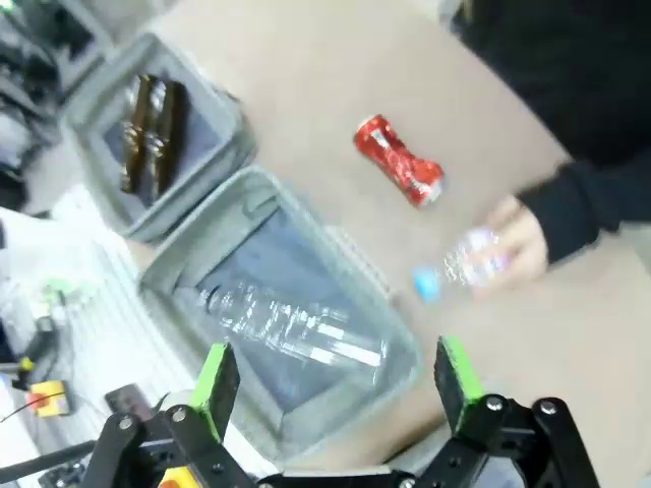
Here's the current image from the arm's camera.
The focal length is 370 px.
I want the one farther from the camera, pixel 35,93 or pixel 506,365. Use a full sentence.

Of pixel 35,93 and pixel 506,365, the more distant from the viewpoint is pixel 35,93.

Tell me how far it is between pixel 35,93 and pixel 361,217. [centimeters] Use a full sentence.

In the real scene, pixel 35,93 and pixel 361,217 are separated by 207.1cm, point to point.

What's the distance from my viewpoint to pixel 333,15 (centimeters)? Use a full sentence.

Seen from the camera, pixel 333,15 lies at a depth of 51.4cm.

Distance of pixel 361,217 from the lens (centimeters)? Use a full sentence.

The distance from the camera to pixel 361,217 is 46.5cm.

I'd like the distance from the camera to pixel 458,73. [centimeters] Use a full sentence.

Pixel 458,73 is at a depth of 47.3cm.

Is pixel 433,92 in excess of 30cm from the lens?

Yes

